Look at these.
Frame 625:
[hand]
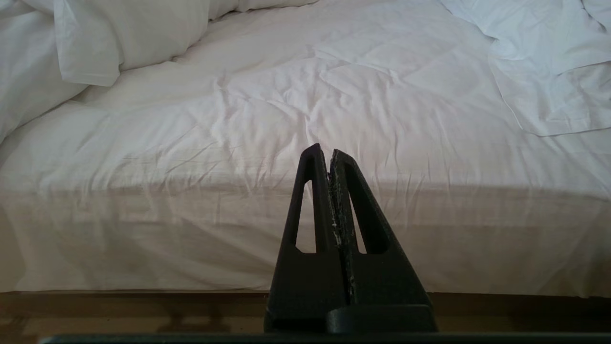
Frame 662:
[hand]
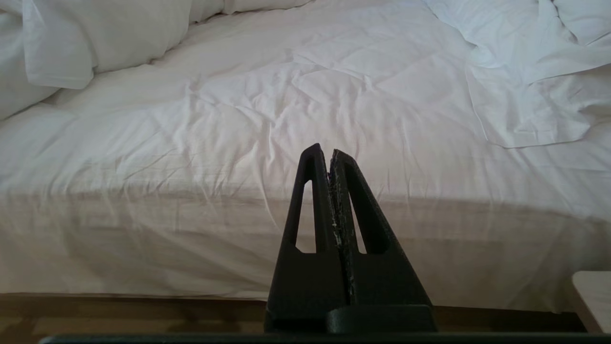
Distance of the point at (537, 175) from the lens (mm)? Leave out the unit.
368
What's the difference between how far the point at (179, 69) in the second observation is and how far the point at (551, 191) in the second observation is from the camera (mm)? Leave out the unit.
224
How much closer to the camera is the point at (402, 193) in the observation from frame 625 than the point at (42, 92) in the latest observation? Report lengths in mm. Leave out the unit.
99
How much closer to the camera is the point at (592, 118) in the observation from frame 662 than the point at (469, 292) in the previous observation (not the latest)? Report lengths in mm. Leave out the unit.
89
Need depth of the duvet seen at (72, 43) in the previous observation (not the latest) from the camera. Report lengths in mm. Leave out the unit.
461
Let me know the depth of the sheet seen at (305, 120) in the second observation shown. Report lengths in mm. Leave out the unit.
440
